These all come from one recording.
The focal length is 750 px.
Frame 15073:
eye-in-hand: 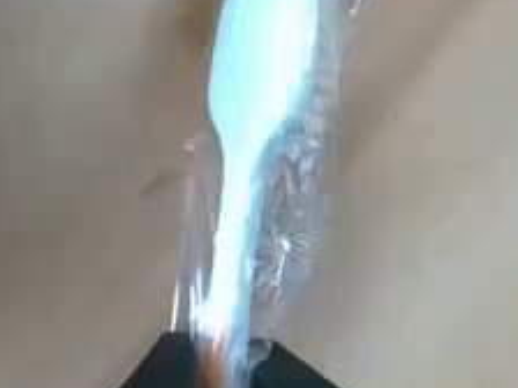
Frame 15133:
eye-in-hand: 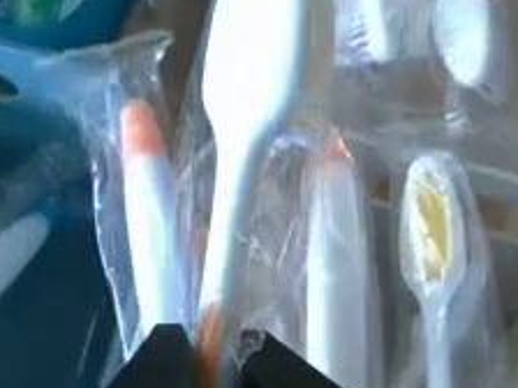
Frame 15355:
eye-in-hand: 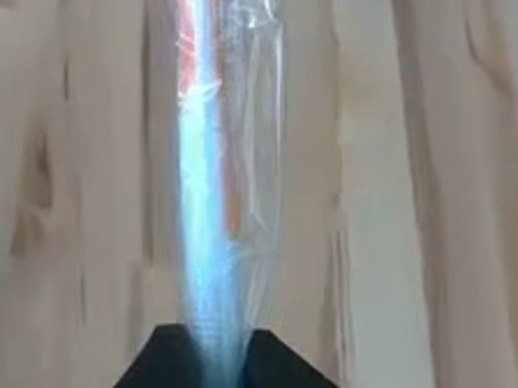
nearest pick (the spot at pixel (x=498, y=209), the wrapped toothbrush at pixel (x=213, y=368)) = wrapped toothbrush at pixel (x=213, y=368)
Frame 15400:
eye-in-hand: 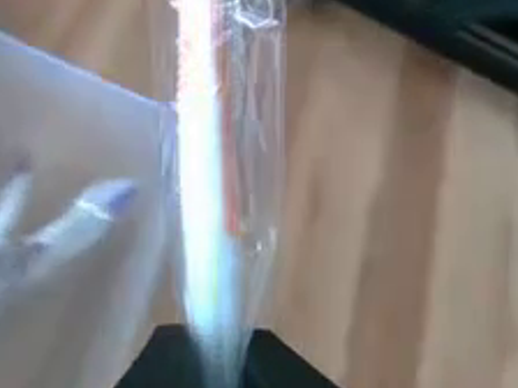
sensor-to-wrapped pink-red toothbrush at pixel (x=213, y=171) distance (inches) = 4.0
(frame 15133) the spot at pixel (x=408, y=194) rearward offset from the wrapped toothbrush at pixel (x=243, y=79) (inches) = 2.6
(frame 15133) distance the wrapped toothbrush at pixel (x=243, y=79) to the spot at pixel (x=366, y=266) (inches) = 2.9
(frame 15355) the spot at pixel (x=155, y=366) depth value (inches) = 3.5
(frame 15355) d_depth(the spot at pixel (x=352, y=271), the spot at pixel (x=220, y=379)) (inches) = 8.9
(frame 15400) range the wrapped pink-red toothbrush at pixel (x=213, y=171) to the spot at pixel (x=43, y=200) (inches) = 10.3
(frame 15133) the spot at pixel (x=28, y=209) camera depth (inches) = 8.4
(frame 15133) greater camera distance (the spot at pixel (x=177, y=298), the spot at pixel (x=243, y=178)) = spot at pixel (x=177, y=298)
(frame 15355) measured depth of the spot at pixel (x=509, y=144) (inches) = 15.6
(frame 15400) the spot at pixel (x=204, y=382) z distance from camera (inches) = 3.5
